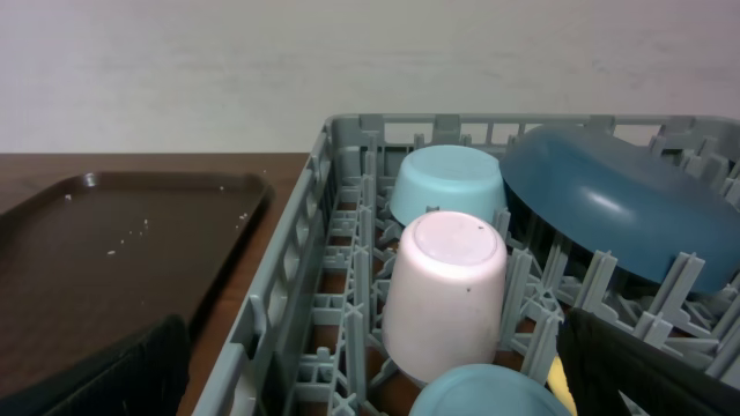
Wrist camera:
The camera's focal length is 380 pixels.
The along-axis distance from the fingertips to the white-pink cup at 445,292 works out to 7.9 centimeters.
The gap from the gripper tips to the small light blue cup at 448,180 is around 24.4 centimeters.
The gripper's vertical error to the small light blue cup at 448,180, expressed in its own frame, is 4.3 centimeters down.
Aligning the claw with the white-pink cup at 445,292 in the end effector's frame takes 3.9 centimeters right and 4.5 centimeters down.
